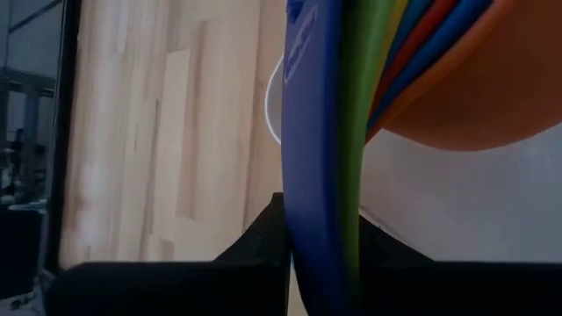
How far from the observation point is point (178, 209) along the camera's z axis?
0.28 m

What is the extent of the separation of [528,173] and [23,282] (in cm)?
63.1

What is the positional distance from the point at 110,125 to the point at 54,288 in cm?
38.8

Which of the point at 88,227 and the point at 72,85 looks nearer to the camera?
the point at 88,227

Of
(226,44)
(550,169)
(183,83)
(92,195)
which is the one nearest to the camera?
(550,169)

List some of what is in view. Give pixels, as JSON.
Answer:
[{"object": "cup bowls", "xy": [474, 96]}]

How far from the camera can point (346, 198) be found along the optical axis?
5.9cm

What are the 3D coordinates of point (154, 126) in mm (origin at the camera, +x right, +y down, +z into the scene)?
(-140, -37, 310)

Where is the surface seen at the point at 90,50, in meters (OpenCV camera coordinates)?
(-0.278, -0.159, 0.405)

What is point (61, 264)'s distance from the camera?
16.81 inches

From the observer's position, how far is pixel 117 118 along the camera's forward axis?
1.164ft

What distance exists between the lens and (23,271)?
44.0cm

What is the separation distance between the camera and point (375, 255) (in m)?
0.06

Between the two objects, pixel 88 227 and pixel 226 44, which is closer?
pixel 226 44

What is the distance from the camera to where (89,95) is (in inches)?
15.73

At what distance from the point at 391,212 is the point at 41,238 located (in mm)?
523

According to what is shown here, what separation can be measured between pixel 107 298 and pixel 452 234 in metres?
0.17

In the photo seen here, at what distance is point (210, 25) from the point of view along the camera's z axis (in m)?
0.27
